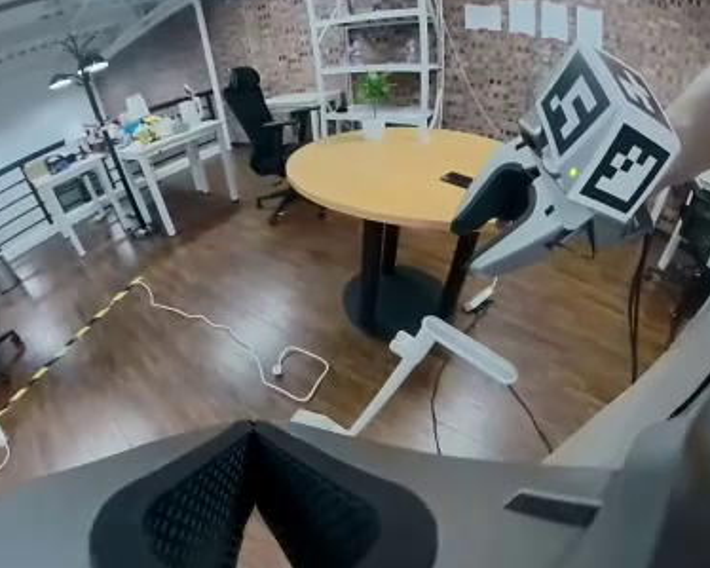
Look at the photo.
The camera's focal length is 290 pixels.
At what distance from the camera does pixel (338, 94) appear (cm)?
293.9
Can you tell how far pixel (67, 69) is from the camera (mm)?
2854
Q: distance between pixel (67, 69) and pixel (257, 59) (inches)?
176.6
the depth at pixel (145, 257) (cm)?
172.2
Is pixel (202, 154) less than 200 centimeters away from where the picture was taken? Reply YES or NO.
NO
